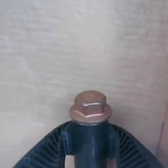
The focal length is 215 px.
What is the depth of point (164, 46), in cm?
12.5
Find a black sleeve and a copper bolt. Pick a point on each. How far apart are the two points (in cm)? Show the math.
Black sleeve: at (90, 153), depth: about 11.0 cm
Copper bolt: at (90, 108), depth: about 10.4 cm
Difference across the image: about 2.3 cm
Depth difference = 11.0 - 10.4 = 0.6 cm
Distance = sqrt(difference across the image^2 + depth difference^2) = sqrt(2.3^2 + 0.6^2) = 2.4 cm
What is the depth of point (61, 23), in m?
0.13
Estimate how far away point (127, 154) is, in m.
0.10
